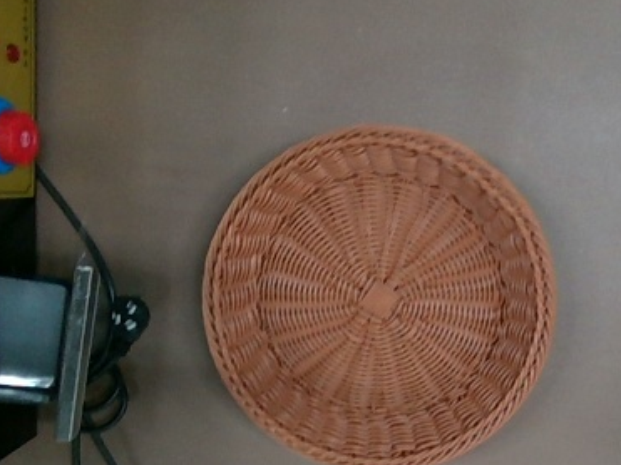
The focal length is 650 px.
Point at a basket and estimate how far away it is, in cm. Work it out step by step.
Position in the image: (379, 286)
Endpoints: (203, 299), (554, 299)
Apparent size = 554 - 203 = 351 px
Actual size ≈ 29.1 cm
Distance = focal length · actual size / apparent size = 650 · 29.1 / 351 = 53.9 cm
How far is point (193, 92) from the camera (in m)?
0.558
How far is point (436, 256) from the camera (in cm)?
56.5
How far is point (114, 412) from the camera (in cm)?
62.1
